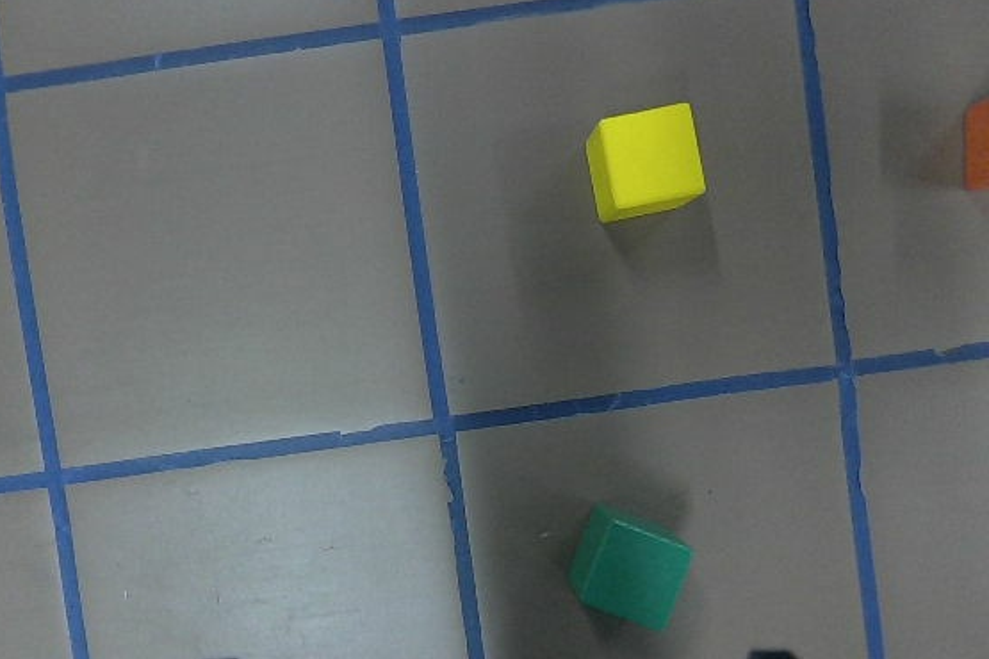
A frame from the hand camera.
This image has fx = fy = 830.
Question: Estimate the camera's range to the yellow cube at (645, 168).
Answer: Approximately 439 millimeters.

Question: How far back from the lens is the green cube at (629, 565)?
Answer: Approximately 445 millimeters.

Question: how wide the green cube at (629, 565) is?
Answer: Approximately 59 millimeters.

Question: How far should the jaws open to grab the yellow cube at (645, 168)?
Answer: Approximately 59 millimeters.

